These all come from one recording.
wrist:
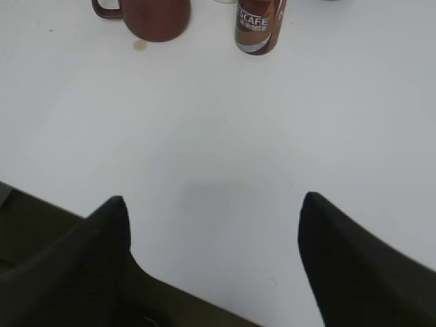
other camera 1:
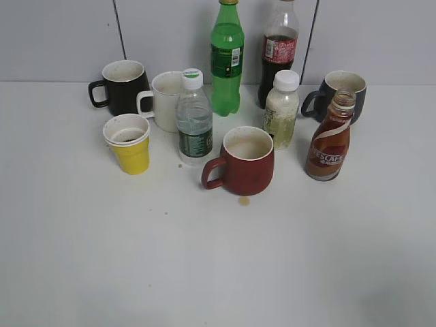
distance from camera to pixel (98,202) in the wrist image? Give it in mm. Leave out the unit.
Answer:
346
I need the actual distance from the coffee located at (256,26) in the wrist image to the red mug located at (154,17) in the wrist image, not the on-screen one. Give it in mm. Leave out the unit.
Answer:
124
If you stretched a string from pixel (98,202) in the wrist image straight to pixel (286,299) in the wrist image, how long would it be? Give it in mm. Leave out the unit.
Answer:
207
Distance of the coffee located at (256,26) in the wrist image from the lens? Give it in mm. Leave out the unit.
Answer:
390
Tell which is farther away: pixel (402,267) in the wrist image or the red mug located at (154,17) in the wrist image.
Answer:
red mug located at (154,17) in the wrist image
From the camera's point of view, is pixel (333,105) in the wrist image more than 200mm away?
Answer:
Yes.
